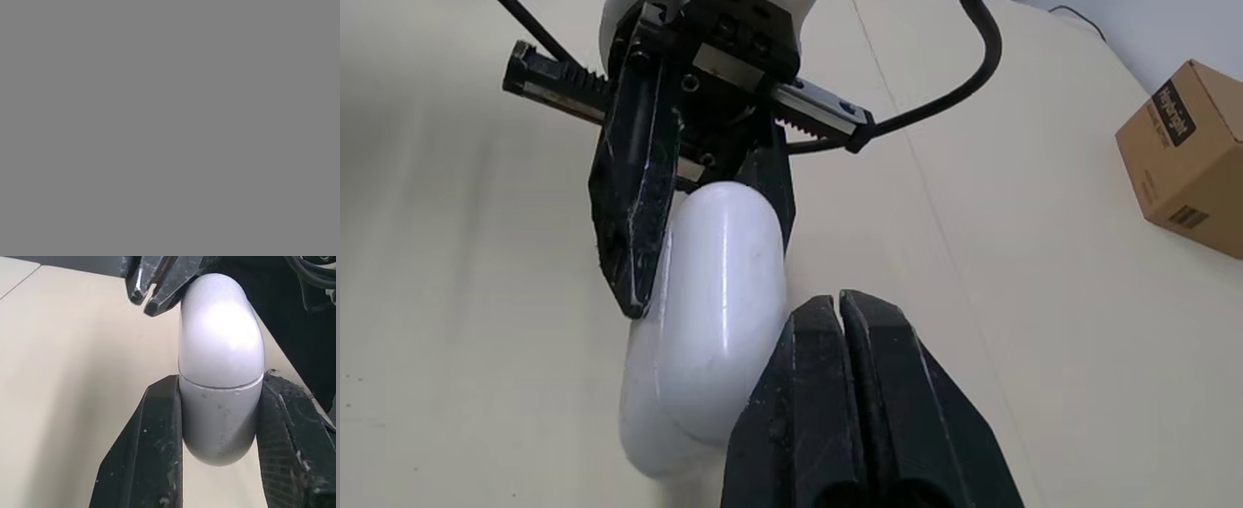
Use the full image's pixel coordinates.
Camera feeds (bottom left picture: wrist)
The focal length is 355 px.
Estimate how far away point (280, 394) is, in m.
0.08
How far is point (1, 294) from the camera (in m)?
0.47
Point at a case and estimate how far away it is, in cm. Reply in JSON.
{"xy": [219, 356], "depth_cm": 7.7}
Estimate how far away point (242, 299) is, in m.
0.09
